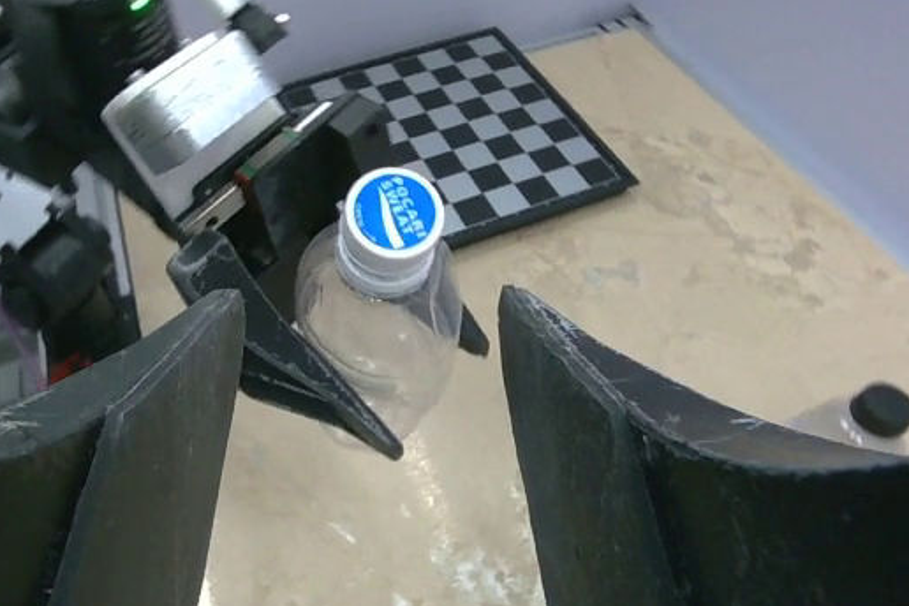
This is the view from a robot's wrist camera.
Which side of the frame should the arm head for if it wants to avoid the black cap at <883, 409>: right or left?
left
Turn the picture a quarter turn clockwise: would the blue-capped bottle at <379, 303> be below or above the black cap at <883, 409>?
above
